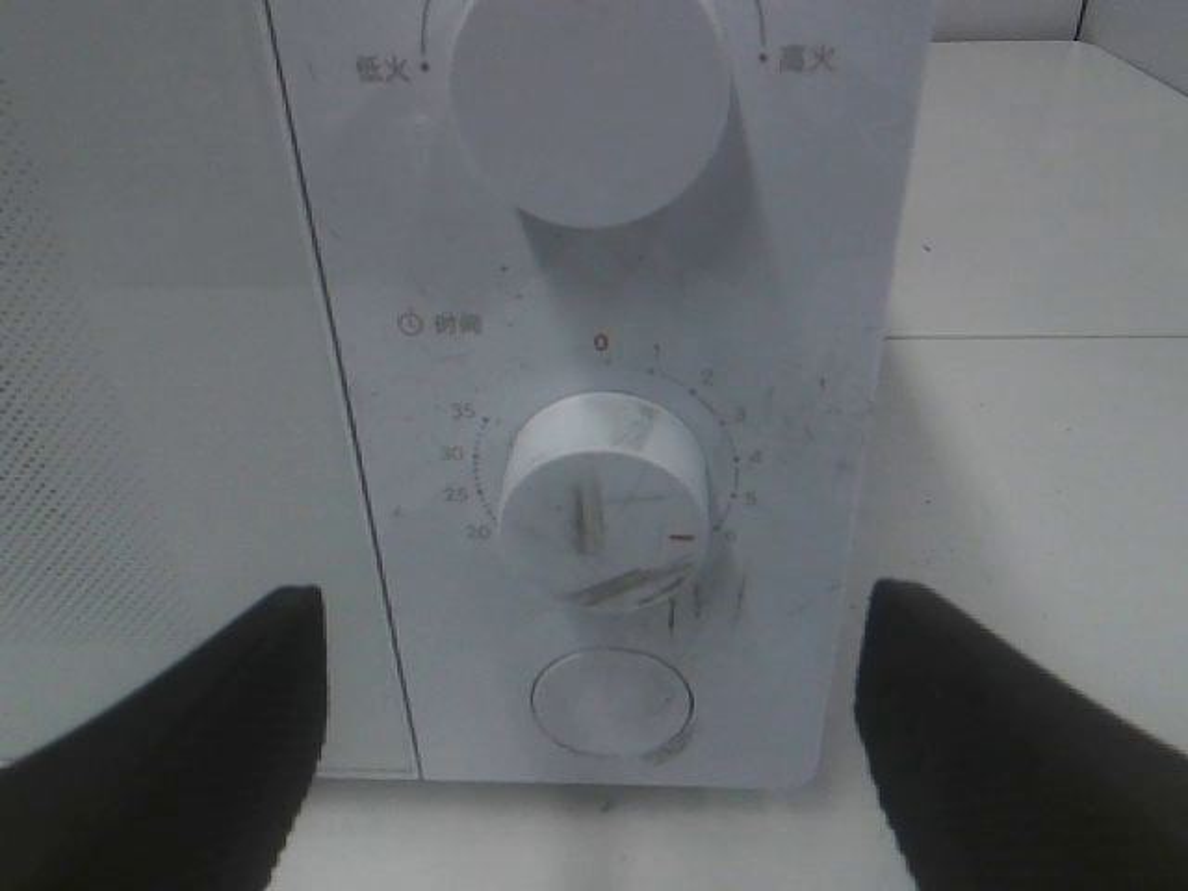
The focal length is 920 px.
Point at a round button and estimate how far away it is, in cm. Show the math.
Pixel: (591, 103)
Edges: (455, 114), (726, 114)
Size in pixels = 726 − 455 = 271 px
Physical size ≈ 3.5 cm
Depth = focal length × physical size ÷ size in pixels = 920 × 3.5 ÷ 271 = 11.9 cm
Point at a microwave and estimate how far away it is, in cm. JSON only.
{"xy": [459, 316], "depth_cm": 15.6}
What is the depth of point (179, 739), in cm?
8.0
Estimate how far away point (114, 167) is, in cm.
14.7
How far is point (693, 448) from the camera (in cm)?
16.2
